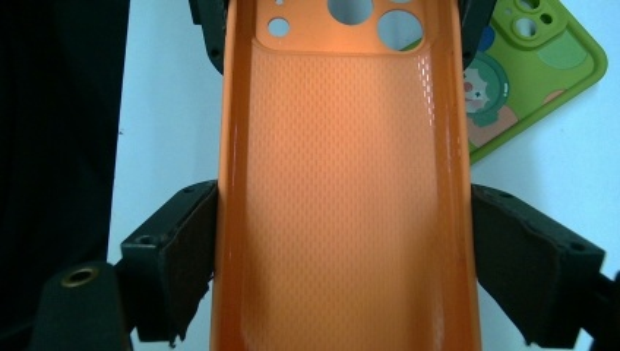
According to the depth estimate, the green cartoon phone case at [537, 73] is 0.18 meters from the camera.
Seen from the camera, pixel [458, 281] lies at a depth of 0.08 meters.
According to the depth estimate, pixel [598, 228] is 0.17 meters from the camera.
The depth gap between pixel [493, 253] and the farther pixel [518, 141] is 0.11 meters.
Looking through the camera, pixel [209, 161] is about 0.17 meters away.
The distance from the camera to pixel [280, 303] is 0.08 meters.
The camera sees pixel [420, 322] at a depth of 0.08 meters.
